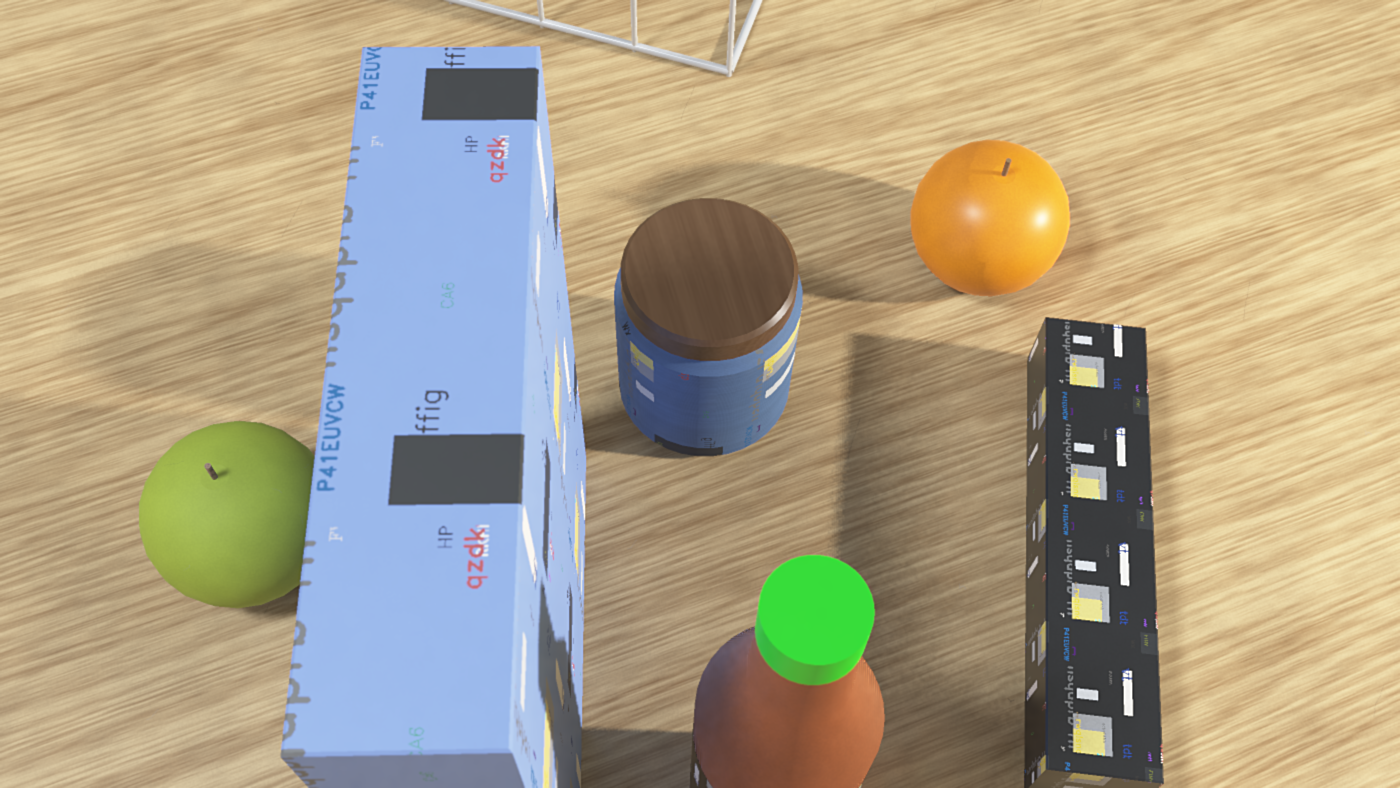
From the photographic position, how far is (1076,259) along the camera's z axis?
703 mm

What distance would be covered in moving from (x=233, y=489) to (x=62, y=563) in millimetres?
115

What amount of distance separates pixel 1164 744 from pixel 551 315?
325 millimetres

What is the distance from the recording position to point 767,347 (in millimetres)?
581

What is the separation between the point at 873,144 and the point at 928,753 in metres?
0.313

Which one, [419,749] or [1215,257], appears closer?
[419,749]

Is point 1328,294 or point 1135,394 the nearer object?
point 1135,394

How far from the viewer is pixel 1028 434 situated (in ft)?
2.137

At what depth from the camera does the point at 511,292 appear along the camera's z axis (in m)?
0.370

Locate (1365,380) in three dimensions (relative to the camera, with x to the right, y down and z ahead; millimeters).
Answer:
(313, -6, 674)

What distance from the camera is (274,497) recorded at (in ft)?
1.848

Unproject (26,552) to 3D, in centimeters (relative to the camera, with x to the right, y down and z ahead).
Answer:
(-29.1, 6.8, 61.9)

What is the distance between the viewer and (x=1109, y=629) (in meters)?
0.572

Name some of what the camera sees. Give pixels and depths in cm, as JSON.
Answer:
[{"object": "box", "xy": [445, 448], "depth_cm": 34.8}, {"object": "jar", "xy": [706, 325], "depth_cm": 56.5}]

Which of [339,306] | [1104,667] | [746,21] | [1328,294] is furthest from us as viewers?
[746,21]

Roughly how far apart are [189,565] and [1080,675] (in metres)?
0.351

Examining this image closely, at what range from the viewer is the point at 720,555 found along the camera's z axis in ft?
2.051

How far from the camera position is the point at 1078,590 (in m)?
0.579
